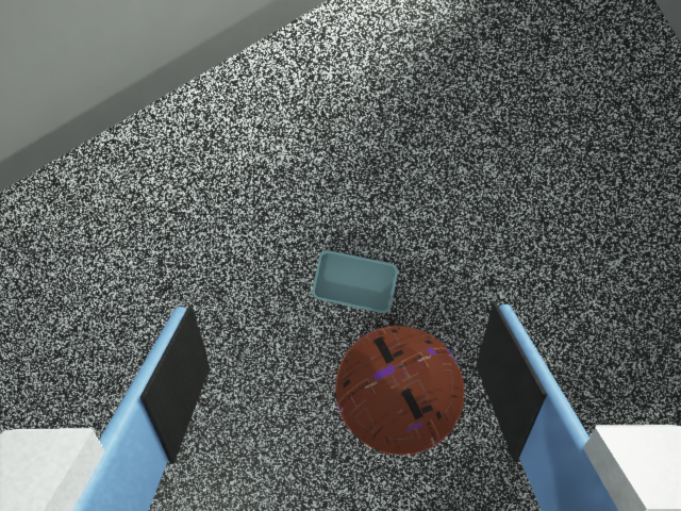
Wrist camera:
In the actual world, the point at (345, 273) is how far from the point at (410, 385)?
approximately 0.150 meters

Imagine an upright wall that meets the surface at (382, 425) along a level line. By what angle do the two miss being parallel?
approximately 49°

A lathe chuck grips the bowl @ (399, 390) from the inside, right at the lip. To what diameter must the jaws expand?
approximately 0.132 meters

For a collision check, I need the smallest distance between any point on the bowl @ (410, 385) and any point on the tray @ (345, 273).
approximately 0.017 meters

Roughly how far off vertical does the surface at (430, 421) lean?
approximately 43°

